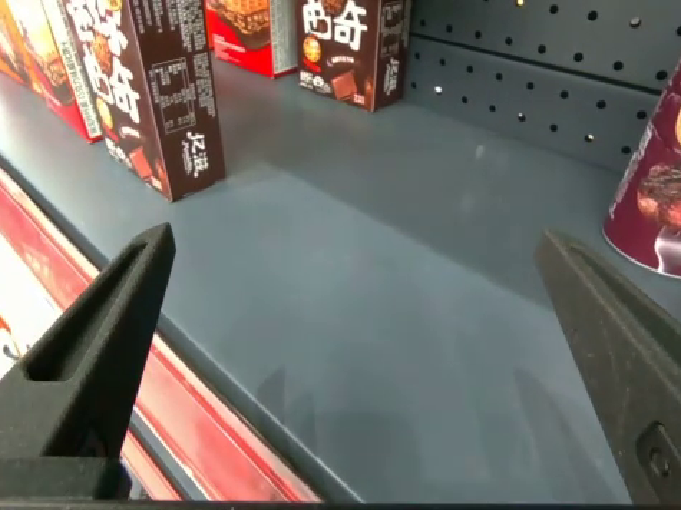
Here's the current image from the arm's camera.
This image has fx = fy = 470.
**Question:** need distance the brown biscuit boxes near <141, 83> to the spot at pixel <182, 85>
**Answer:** 23 millimetres

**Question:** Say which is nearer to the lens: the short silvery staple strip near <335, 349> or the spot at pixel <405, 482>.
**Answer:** No short silvery staple strip in this image

